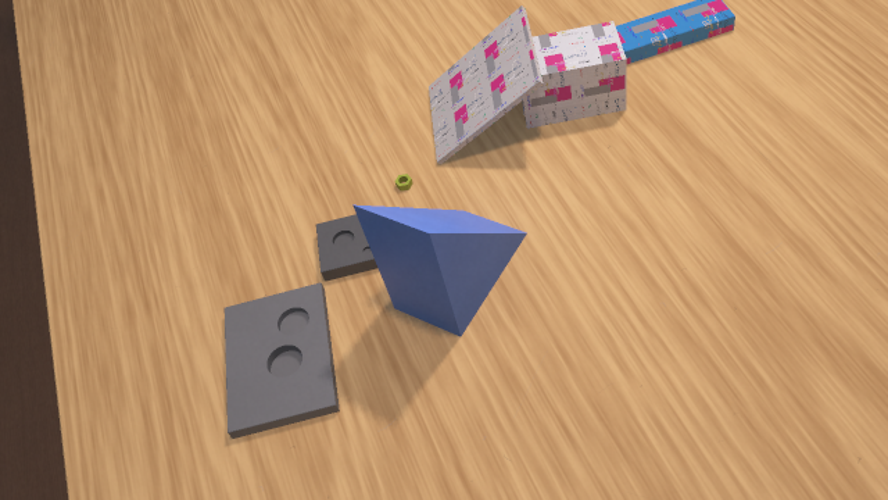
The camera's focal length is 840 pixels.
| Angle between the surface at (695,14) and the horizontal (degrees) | 0° |
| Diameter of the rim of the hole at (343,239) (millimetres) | 23 mm |
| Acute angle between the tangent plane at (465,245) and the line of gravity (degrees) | 0° |
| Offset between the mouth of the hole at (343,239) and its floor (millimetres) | 5 mm |
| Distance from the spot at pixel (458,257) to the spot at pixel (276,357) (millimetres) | 212 mm |
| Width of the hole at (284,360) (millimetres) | 34 mm |
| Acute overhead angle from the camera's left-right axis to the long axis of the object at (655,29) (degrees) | 15° |
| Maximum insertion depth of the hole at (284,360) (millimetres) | 11 mm |
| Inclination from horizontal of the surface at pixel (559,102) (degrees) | 90° |
